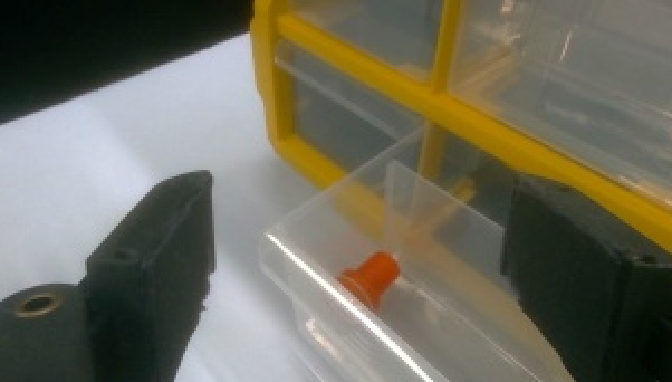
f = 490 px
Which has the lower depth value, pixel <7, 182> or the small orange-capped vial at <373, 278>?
the small orange-capped vial at <373, 278>
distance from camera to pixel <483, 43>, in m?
0.210 metres
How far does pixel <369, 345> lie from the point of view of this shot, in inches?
6.5 inches
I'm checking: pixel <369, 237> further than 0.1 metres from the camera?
yes
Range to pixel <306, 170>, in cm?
35.1 centimetres
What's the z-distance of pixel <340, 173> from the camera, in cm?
33.7 centimetres
